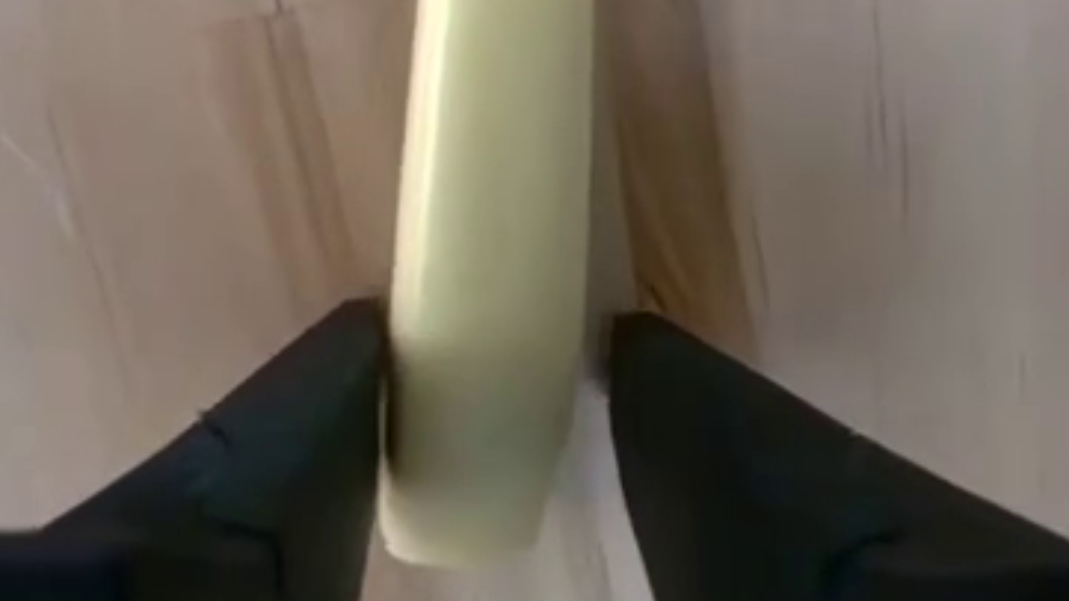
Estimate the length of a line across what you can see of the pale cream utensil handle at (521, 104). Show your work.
Physical size ≈ 1.6 cm
Edge pixels: (408, 100), (592, 108)
Apparent size = √((592 - 408)² + (108 - 100)²) = 184 px
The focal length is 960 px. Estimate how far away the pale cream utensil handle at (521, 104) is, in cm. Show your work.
Distance = focal length · physical size / apparent size = 960 · 1.6 / 184 = 8.3 cm
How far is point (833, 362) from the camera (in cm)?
10.3
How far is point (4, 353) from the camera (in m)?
0.107
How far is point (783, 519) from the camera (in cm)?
6.6
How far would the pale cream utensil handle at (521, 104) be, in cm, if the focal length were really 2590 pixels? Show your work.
Distance = focal length · physical size / apparent size = 2590 · 1.6 / 184 = 22.5 cm
